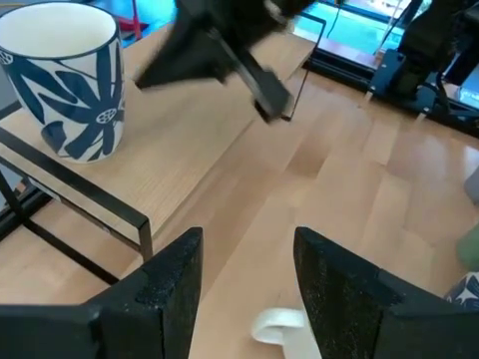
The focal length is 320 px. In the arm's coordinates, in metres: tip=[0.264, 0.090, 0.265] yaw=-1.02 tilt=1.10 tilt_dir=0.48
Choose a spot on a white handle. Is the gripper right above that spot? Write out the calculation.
White handle: pixel (277, 318)
Where the gripper would land: below the picture
Gap right in the picture ~ 0.071 m
Gap up in the picture ~ 0.048 m
Picture right, in the arm's axes = (cos(yaw), sin(yaw)) = (cos(-1.02), sin(-1.02)) = (0.523, -0.852)
Picture up, in the arm's axes = (-sin(yaw), cos(yaw)) = (0.852, 0.523)
Move = gap right * picture right + gap up * picture up = 0.071 * (0.523, -0.852) + 0.048 * (0.852, 0.523) = (0.078, -0.035) m
Target = tip + move = (0.264, 0.090) + (0.078, -0.035) = (0.342, 0.055) m
Distance to move = sqrt(0.078**2 + (-0.035)**2) = 0.085 m
Lined up (within 0.02 m)? 0.085 >= 0.02, so no
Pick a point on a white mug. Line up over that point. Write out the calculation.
White mug: pixel (290, 333)
Where the gripper would land: below the picture
Gap right in the picture ~ 0.091 m
Gap up in the picture ~ 0.043 m
Picture right, in the arm's axes = (cos(yaw), sin(yaw)) = (cos(-1.02), sin(-1.02)) = (0.523, -0.852)
Picture up, in the arm's axes = (-sin(yaw), cos(yaw)) = (0.852, 0.523)
Move = gap right * picture right + gap up * picture up = 0.091 * (0.523, -0.852) + 0.043 * (0.852, 0.523) = (0.084, -0.055) m
Target = tip + move = (0.264, 0.090) + (0.084, -0.055) = (0.348, 0.035) m
Distance to move = sqrt(0.084**2 + (-0.055)**2) = 0.100 m
Lined up before moving (within 0.02 m)? 0.100 >= 0.02, so no
